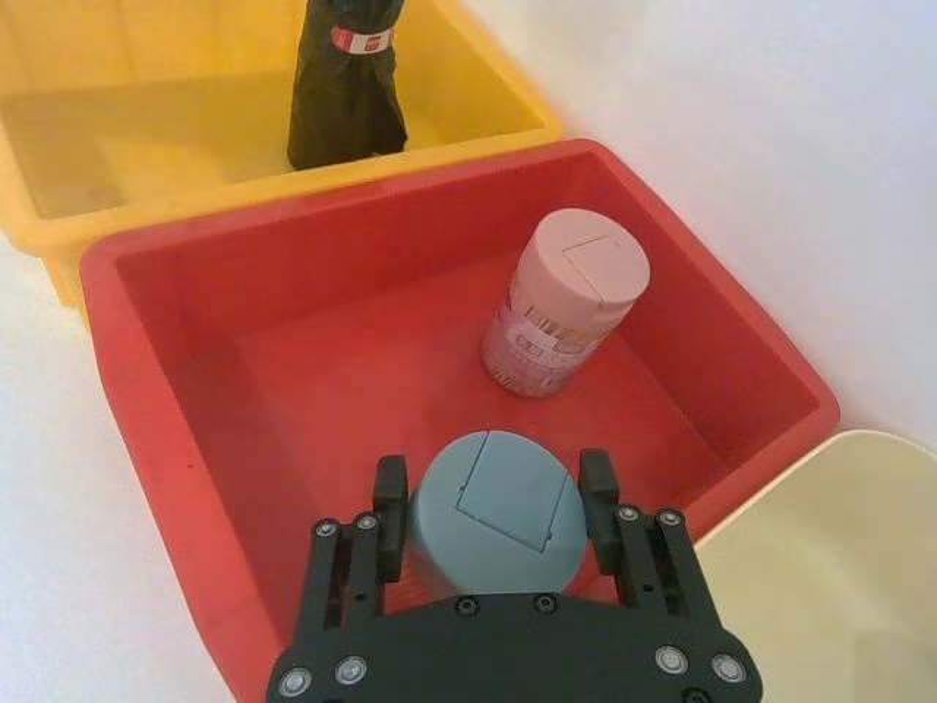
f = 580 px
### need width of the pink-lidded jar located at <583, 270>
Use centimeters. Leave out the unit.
4.5

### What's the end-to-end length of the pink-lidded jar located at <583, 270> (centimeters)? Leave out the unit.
8.8

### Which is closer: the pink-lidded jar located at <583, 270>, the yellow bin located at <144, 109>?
pink-lidded jar

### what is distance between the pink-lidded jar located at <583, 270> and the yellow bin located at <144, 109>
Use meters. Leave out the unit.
0.257

